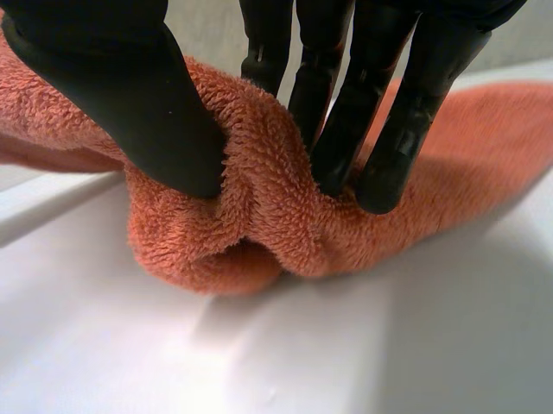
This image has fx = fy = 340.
Pixel (227, 24) lies at roughly 68.1 cm from the camera.
Pixel (538, 30) appears at a camera distance of 51.1 cm.
From the lens, pixel (525, 18) is about 51.0 cm away.
The camera is separated from pixel (513, 65) by 54.0 cm.
A string stretched from pixel (538, 30) to pixel (525, 18) would measure 2.7 cm.
The direct distance between pixel (227, 24) and pixel (513, 65) works out to 51.7 cm.
